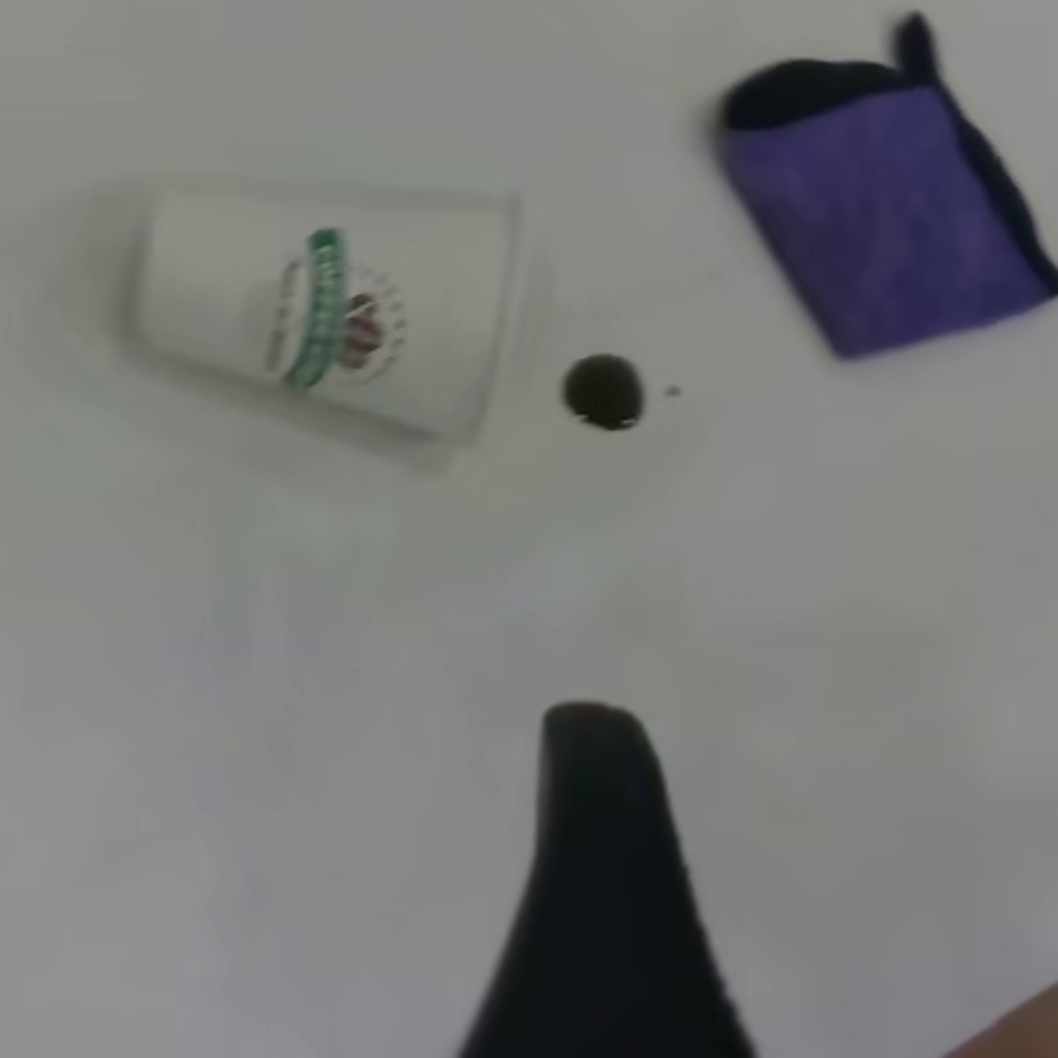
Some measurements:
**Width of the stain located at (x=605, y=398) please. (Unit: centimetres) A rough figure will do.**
3 centimetres

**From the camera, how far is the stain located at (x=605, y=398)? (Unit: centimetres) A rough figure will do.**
59 centimetres

